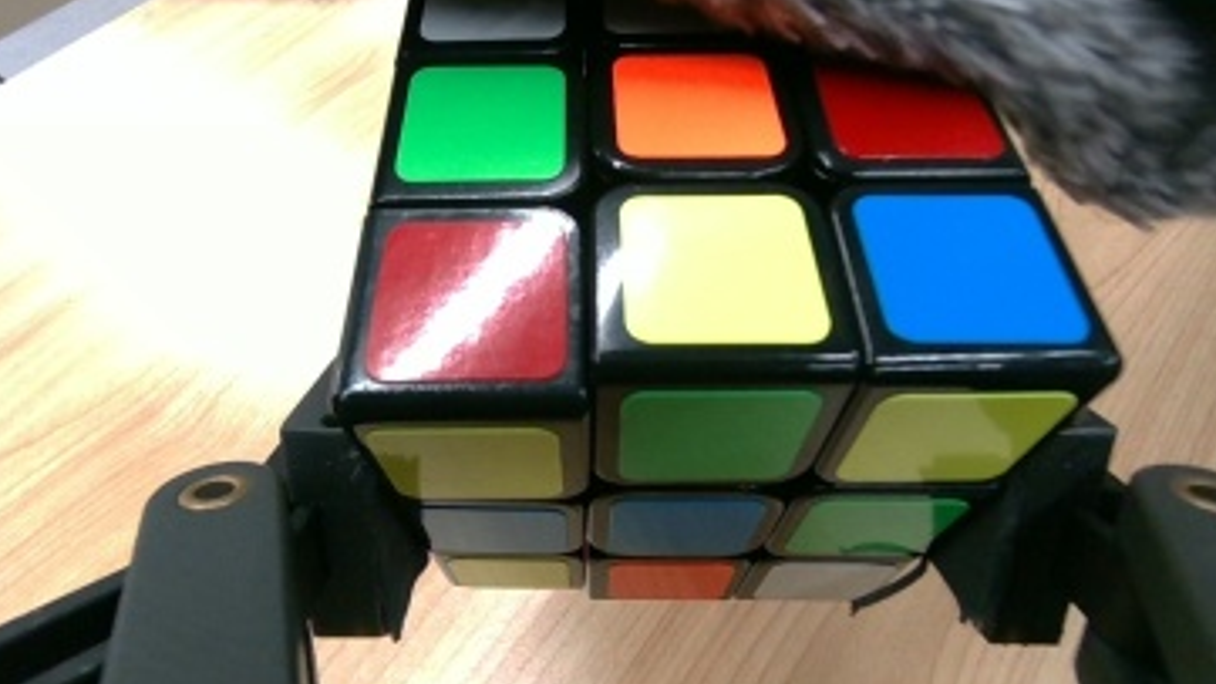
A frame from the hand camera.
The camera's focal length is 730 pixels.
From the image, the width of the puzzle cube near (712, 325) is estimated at 66 millimetres.
